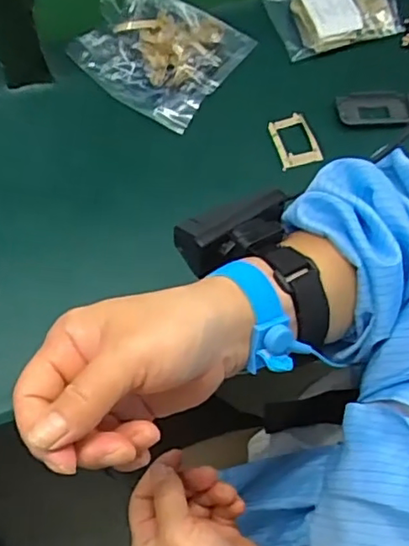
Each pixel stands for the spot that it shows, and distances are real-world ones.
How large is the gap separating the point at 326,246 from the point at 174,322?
0.115 m

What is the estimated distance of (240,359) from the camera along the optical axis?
12.73 inches

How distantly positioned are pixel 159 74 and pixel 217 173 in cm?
11.5

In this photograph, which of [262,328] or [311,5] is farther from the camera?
[311,5]

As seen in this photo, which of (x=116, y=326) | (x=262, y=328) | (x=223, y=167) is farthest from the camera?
(x=223, y=167)

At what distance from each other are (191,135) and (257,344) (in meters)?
0.309

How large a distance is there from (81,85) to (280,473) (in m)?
0.410

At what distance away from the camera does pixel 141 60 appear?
599 mm

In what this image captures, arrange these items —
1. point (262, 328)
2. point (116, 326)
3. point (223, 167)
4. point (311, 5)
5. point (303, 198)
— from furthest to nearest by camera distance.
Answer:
point (311, 5) > point (223, 167) > point (303, 198) > point (262, 328) > point (116, 326)

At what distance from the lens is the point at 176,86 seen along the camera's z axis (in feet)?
1.920

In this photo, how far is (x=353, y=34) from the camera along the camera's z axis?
639 millimetres

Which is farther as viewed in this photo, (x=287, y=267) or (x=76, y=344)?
(x=287, y=267)

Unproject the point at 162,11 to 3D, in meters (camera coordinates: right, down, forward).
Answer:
(-0.041, -0.253, 0.595)

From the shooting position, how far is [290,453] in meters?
0.525

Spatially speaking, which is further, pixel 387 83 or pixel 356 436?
pixel 387 83

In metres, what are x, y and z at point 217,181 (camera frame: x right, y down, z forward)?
(0.013, -0.087, 0.577)

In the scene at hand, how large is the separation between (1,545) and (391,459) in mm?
968

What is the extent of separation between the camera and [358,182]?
14.44 inches

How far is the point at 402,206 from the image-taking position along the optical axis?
34.9cm

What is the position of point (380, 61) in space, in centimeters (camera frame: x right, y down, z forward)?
(18.5, -22.1, 64.0)

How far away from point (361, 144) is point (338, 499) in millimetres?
383

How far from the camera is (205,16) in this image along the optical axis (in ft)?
2.077

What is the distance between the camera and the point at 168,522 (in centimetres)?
37.5
